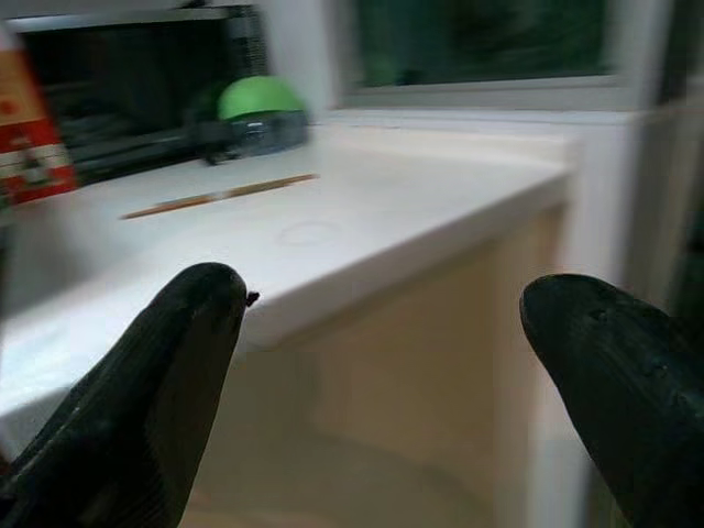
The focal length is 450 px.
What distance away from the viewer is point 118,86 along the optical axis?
0.830 m

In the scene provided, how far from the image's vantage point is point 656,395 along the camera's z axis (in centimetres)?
6.3

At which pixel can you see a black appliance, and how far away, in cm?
(120, 78), 82.8 cm

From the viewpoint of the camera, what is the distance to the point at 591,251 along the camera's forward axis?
500 millimetres

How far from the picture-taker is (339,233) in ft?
1.338

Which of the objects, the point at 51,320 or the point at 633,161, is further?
the point at 633,161

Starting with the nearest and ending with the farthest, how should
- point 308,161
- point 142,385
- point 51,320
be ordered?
point 142,385 → point 51,320 → point 308,161

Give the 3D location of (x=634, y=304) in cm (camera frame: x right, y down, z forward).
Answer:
(4.8, 0.8, 7.5)

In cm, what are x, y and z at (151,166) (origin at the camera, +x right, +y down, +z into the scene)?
(-39.1, -18.0, 87.1)

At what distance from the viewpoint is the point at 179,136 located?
0.899 metres

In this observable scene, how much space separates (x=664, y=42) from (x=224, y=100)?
70.0 centimetres

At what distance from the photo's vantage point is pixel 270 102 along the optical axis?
835 mm

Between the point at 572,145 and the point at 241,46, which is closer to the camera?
the point at 572,145

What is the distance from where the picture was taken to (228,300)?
0.295 ft

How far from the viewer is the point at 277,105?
2.756 feet

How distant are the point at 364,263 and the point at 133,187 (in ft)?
1.885

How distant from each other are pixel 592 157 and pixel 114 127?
810mm

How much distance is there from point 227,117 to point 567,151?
618mm
